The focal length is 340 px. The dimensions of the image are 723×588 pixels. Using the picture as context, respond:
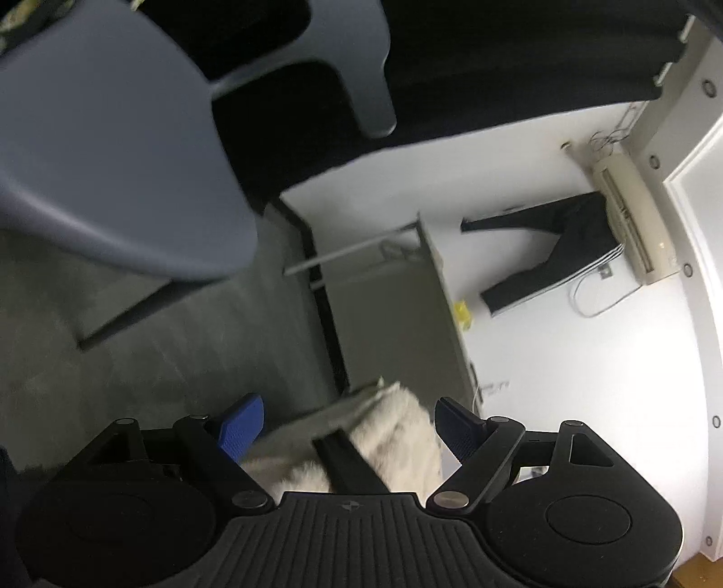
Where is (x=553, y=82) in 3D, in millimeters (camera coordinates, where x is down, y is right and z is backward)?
(-1014, 862, -959)

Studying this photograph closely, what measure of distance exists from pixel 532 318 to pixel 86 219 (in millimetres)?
1871

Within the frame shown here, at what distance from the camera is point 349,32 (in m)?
0.38

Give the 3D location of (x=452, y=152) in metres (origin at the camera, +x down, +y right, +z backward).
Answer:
(-0.930, 0.560, -1.618)

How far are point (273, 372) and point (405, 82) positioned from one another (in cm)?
119.1

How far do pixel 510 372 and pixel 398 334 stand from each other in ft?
2.10

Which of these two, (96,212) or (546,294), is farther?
(546,294)

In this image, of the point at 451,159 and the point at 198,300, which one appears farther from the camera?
the point at 451,159

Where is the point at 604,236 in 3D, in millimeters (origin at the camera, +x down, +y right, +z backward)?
(-485, 1424, -1451)

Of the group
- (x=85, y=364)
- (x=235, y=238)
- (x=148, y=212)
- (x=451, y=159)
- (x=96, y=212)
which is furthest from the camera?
(x=451, y=159)

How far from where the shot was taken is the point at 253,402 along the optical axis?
13.0cm

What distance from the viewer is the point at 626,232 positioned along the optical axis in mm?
1409

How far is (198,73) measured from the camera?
1.202 feet

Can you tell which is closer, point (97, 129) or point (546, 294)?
point (97, 129)

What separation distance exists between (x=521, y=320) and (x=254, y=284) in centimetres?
134.6

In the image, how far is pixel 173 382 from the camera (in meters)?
0.75

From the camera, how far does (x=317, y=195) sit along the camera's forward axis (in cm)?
177.8

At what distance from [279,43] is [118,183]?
38.8 cm

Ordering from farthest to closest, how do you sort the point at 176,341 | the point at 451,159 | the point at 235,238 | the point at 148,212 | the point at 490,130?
the point at 451,159
the point at 490,130
the point at 176,341
the point at 235,238
the point at 148,212

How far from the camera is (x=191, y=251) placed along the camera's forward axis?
0.28 metres

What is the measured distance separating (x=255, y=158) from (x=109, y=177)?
1.20 m

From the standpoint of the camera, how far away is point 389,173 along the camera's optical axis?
1727 millimetres

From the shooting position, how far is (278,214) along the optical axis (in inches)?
71.37
